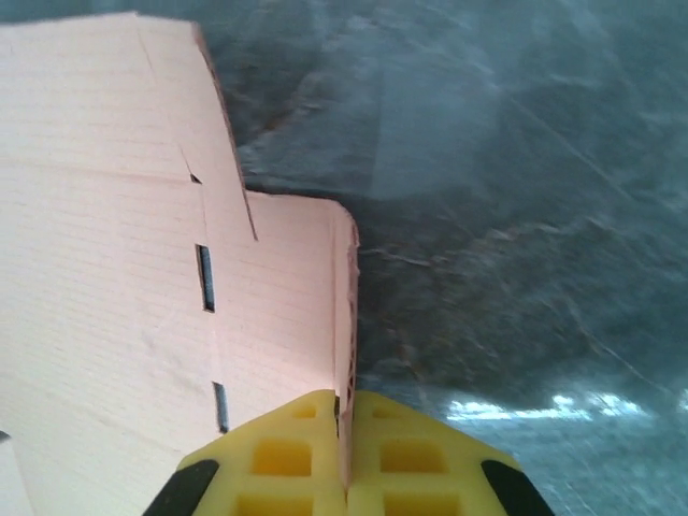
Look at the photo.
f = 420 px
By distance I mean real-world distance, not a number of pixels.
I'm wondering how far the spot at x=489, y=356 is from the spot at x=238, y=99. 8.2 centimeters
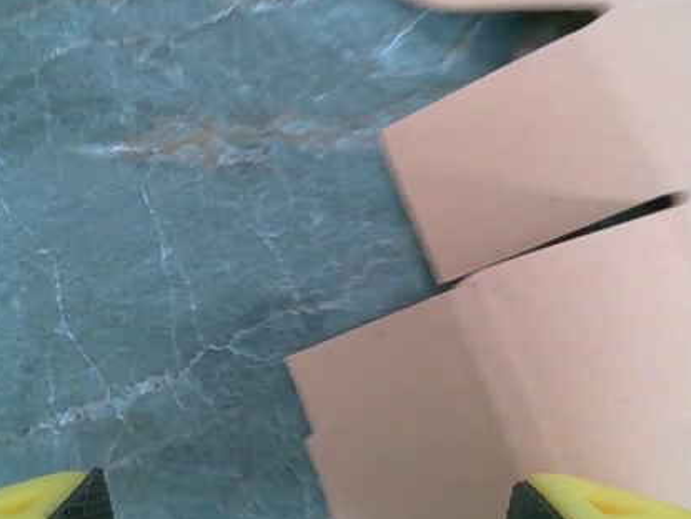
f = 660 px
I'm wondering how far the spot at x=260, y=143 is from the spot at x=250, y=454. 6.3 centimeters
